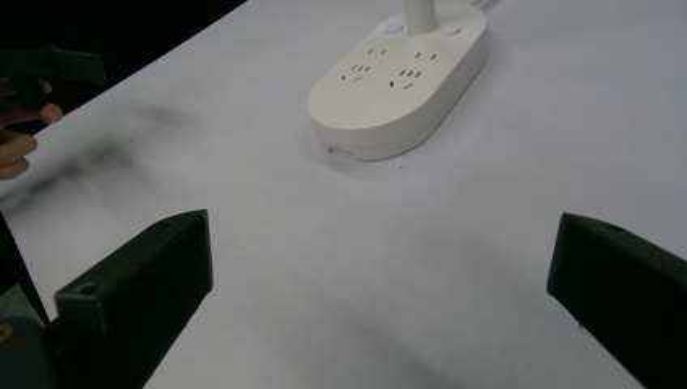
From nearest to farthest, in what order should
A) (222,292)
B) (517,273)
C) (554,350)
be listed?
1. (554,350)
2. (517,273)
3. (222,292)

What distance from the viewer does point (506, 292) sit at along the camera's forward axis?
6.37 inches

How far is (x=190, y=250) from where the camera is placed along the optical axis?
8.0cm

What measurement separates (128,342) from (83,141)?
447 mm

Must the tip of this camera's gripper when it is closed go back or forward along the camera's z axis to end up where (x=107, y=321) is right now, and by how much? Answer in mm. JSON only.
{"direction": "back", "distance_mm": 55}

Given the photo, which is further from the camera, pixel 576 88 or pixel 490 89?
pixel 490 89

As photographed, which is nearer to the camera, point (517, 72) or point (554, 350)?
point (554, 350)

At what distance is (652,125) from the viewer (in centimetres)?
19.8

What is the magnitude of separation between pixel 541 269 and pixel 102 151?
1.381ft

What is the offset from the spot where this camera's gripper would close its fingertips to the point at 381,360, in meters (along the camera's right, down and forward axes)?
(0.009, 0.069, 0.046)

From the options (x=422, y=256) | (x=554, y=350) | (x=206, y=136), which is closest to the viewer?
(x=554, y=350)

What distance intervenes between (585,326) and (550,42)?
27.3 cm

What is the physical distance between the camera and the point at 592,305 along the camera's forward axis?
78 mm

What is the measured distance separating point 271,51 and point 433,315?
37.4 cm

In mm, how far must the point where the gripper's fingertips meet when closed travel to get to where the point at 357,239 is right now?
96

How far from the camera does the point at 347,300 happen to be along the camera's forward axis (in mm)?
183

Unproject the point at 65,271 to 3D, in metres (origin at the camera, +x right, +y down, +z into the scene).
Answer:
(-0.209, 0.058, 0.264)

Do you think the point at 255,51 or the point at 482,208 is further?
the point at 255,51

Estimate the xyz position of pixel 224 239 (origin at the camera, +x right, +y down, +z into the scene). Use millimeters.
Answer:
(-80, 30, 239)

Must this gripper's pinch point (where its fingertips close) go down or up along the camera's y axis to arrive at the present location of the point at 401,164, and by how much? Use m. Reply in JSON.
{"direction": "up", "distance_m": 0.027}

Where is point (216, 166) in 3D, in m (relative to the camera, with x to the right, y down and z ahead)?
(-0.107, -0.024, 0.298)

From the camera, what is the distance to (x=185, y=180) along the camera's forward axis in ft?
0.979

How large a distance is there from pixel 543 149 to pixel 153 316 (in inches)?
8.56

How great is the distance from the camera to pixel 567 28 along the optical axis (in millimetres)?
285

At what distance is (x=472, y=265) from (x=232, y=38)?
47.1 cm

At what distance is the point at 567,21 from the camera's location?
11.48 inches

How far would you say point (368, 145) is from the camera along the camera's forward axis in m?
0.233
